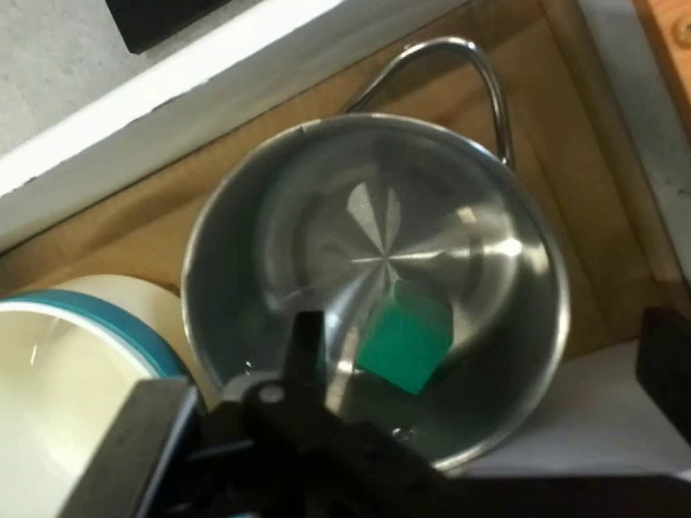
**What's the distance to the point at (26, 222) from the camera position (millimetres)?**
260 millimetres

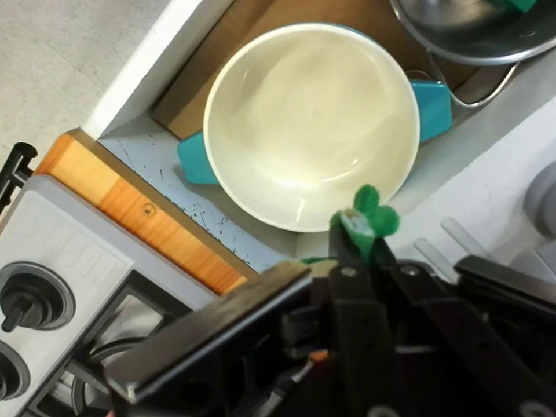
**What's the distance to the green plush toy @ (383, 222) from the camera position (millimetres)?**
161 millimetres

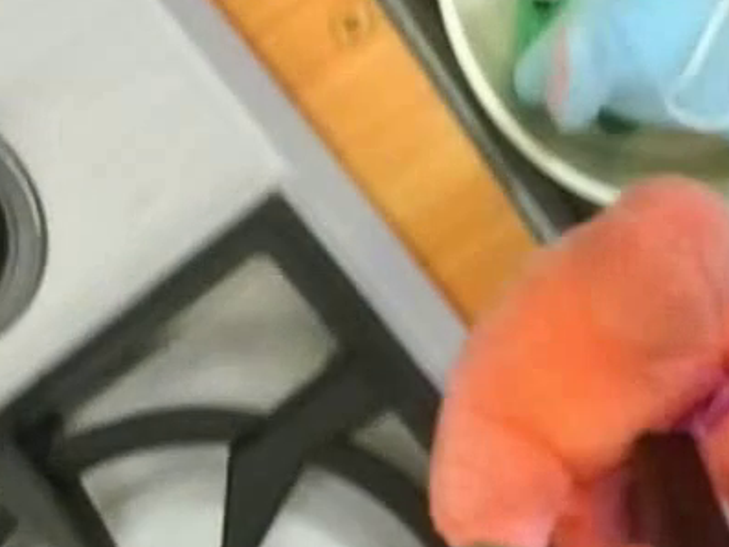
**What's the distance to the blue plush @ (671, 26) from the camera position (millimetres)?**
265 millimetres

